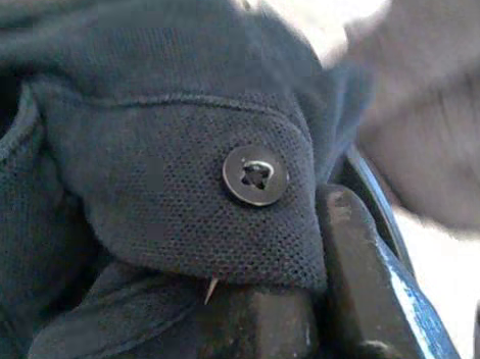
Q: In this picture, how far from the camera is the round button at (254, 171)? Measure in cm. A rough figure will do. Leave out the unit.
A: 7
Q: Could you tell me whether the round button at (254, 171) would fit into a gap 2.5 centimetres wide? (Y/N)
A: Y.
